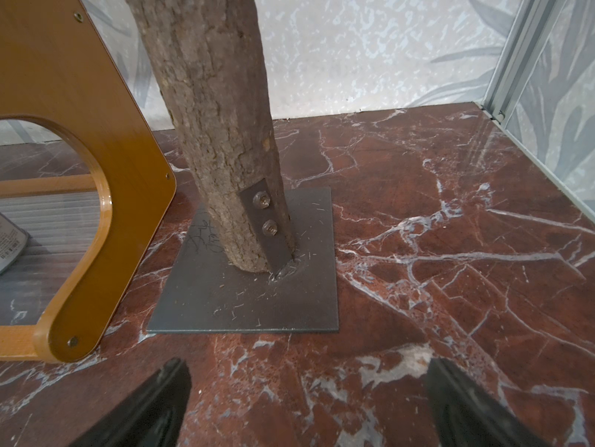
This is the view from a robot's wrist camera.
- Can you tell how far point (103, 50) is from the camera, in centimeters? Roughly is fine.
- 21 cm.
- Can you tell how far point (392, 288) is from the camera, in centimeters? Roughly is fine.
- 19 cm.
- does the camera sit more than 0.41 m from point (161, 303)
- No.
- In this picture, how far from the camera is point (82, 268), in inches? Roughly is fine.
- 7 in.
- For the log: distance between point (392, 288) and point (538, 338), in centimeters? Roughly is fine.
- 9 cm.
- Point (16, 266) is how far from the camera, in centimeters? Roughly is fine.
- 25 cm.
